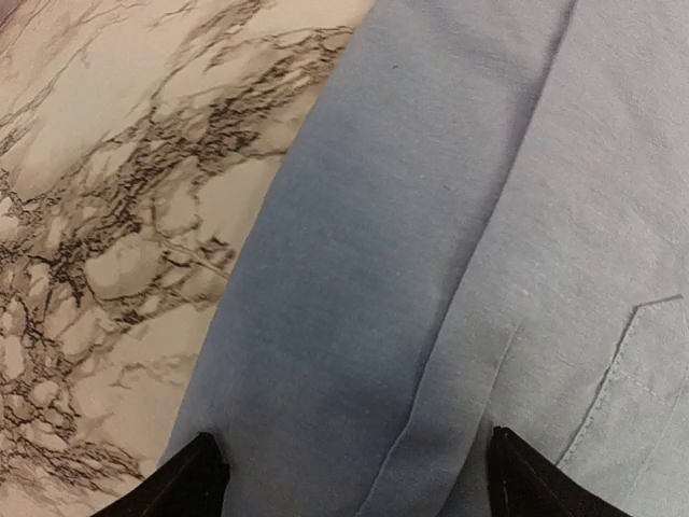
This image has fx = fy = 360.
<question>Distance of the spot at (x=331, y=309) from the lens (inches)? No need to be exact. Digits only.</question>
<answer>4</answer>
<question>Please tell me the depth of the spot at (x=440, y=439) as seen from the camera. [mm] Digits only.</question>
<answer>96</answer>
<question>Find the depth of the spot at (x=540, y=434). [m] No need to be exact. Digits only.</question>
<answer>0.09</answer>
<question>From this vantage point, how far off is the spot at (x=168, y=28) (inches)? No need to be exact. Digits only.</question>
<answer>5</answer>
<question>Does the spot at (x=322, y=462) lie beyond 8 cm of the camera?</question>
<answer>yes</answer>
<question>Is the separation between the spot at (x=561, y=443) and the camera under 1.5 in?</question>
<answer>no</answer>
